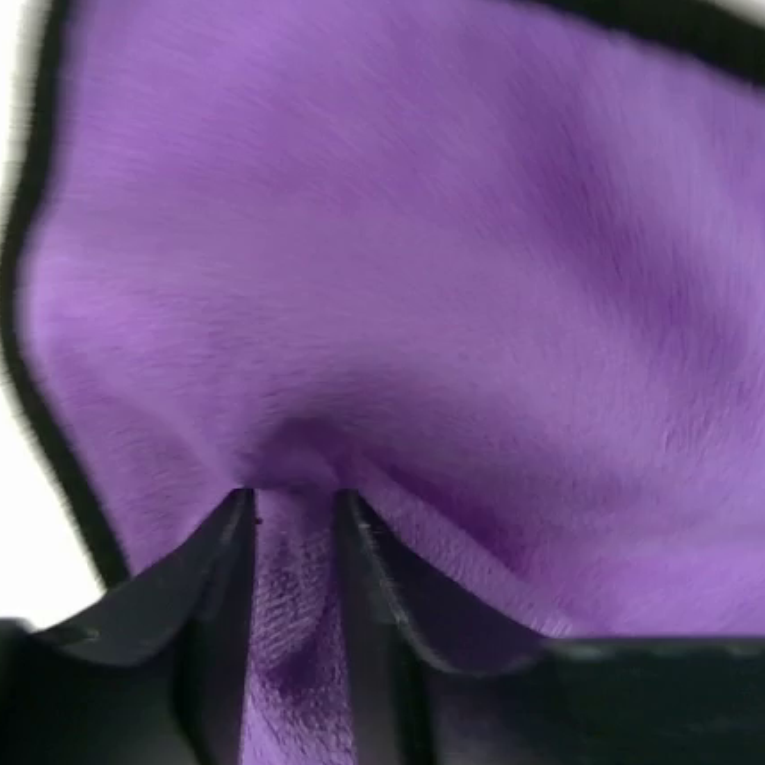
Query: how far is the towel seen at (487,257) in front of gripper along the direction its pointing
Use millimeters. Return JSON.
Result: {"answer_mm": 37}
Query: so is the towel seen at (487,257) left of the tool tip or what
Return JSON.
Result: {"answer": false}
